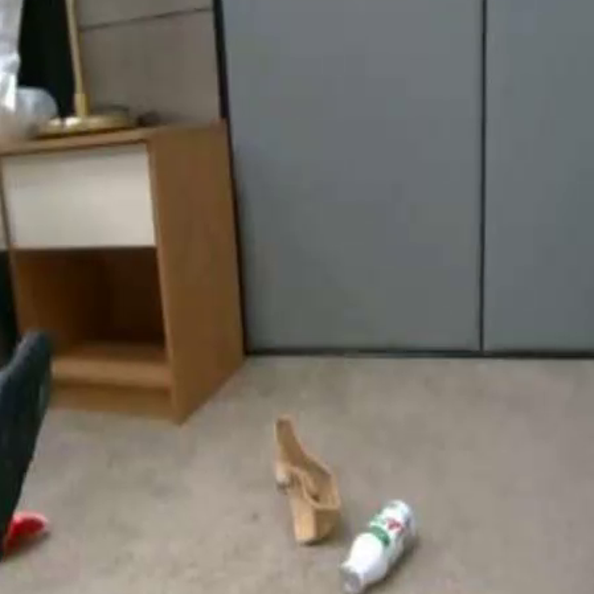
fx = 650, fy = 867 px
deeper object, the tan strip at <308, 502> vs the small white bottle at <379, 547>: tan strip
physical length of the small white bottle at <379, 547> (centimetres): 13.1
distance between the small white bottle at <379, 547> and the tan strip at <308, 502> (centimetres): 14.8
